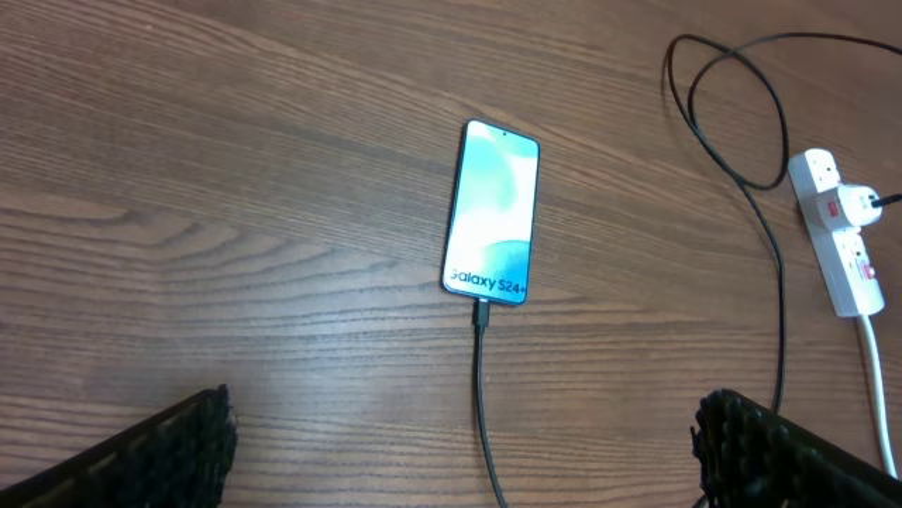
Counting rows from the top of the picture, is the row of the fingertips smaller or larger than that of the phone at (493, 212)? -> larger
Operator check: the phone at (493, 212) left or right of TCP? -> right
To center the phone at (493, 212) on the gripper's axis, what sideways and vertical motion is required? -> 3.6 cm to the right, 6.8 cm down
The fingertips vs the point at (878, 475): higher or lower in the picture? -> higher
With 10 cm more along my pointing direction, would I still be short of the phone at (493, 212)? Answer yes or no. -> yes
